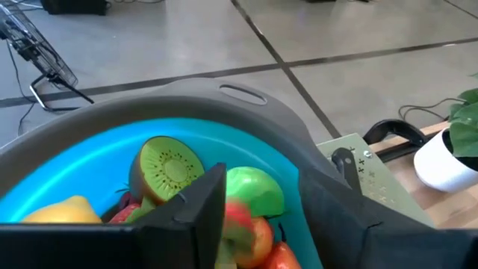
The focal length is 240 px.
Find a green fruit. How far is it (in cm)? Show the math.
Location: (252, 187)
Opposite edges: (255, 168), (255, 216)
Size in the image = 216 − 168 = 48 px
Real size ≈ 2.8 cm
Depth = focal length × real size ÷ size in the image = 240 × 2.8 ÷ 48 = 14.0 cm
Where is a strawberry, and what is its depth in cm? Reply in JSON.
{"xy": [120, 217], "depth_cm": 12.7}
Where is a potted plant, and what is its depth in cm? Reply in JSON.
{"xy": [445, 161], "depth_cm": 39.0}
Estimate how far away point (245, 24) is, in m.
2.530
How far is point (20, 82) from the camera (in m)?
1.508
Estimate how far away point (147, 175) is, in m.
0.133
